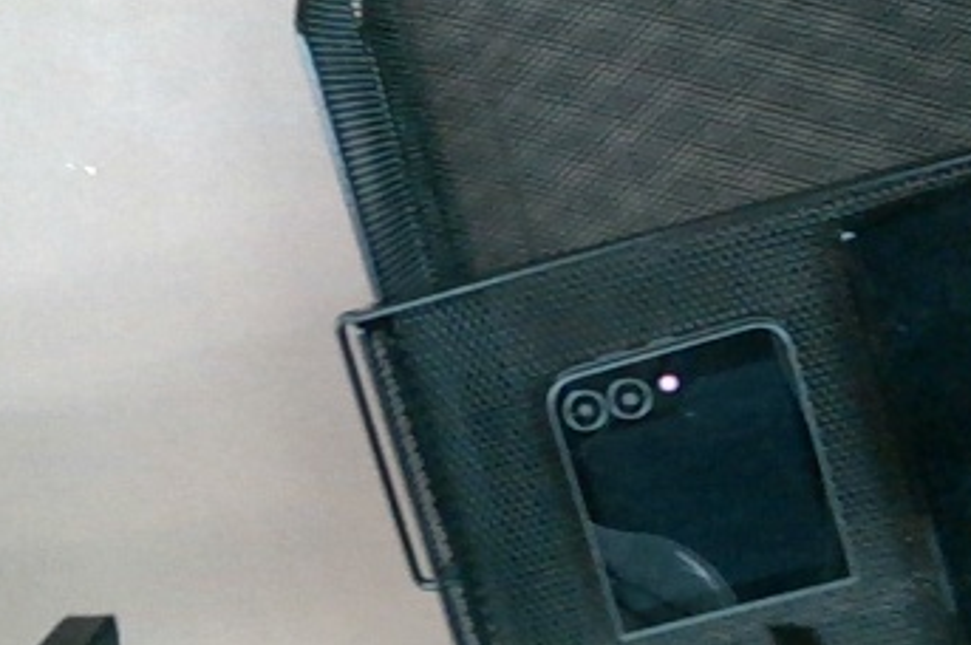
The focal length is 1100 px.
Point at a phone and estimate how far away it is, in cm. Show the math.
Position in the image: (689, 439)
Edges: (662, 346), (731, 609)
Span in the image = sqrt((731 - 662)^2 + (609 - 346)^2) = 272 px
Actual span: about 8.2 cm
Depth = focal length * actual span / span in the image = 1100 * 8.2 / 272 = 33.2 cm
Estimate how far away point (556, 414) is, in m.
0.319
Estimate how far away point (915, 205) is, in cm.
30.1
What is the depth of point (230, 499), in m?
0.482
